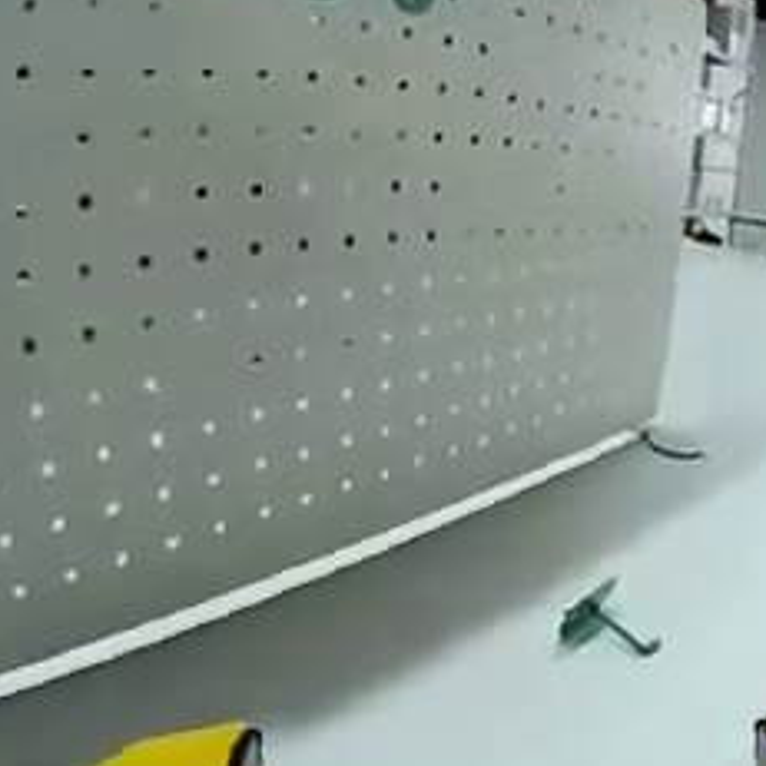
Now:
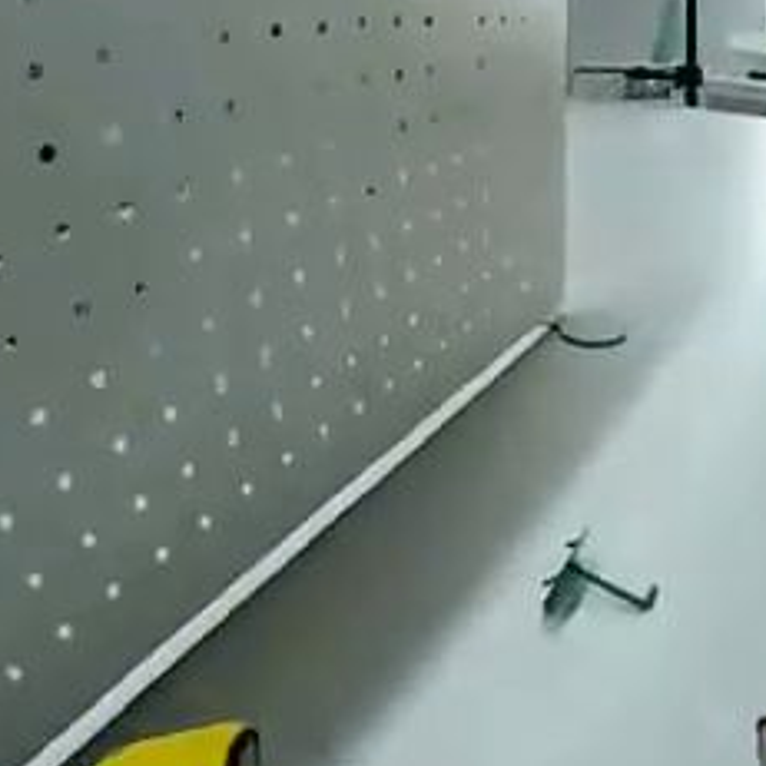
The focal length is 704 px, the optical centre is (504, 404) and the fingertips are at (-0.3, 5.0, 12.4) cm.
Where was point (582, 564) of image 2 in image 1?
[603, 609]
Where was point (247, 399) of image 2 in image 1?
[326, 423]
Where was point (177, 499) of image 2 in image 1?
[245, 485]
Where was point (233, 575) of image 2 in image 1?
[284, 565]
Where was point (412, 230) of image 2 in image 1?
[524, 317]
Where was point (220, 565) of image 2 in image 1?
[272, 552]
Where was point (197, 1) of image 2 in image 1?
[382, 103]
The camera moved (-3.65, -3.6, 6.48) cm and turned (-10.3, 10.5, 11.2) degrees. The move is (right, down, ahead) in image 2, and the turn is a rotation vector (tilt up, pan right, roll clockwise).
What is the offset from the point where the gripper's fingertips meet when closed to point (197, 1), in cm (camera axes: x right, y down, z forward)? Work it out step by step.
Same point in image 1: (382, 103)
Lens distortion: too large to triangulate
Depth by eye: about 19.5 cm
Right of the camera: about -10.5 cm
Down from the camera: about -13.7 cm
Offset = (right, down, depth) - fingertips = (-10.5, -13.7, 19.5) - (-0.3, 5.0, 12.4) = (-10.2, -18.7, 7.1) cm
Would the fingertips close on that exact spot? no
